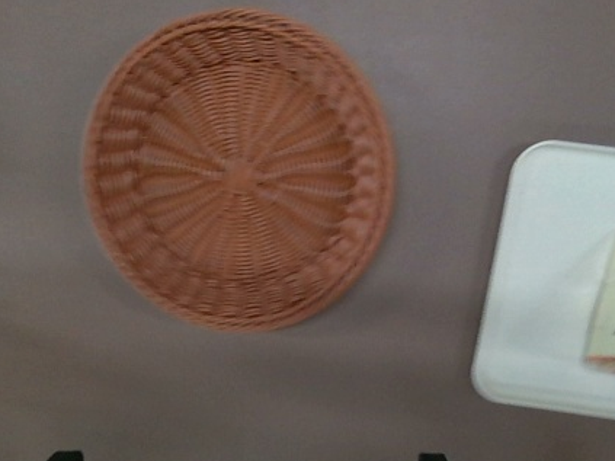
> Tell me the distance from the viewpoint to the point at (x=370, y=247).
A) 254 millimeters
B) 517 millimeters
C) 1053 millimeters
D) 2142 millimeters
B
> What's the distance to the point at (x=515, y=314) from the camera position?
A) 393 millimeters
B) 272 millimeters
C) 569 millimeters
C
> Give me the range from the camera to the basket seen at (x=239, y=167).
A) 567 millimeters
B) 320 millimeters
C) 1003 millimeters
A
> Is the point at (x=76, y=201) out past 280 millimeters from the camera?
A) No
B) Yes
B
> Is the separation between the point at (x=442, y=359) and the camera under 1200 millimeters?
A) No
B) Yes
B
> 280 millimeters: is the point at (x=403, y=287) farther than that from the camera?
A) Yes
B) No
A
